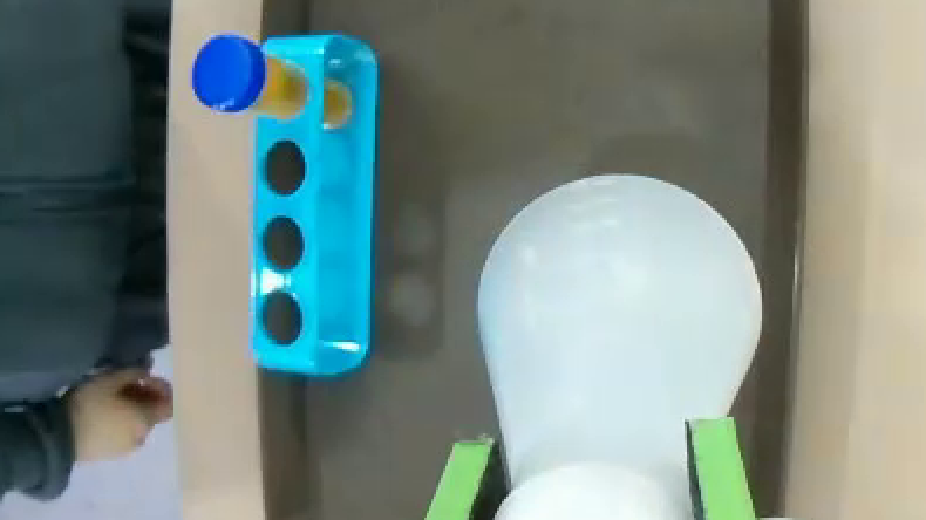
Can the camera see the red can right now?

no

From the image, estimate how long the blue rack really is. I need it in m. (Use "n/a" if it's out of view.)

0.172 m

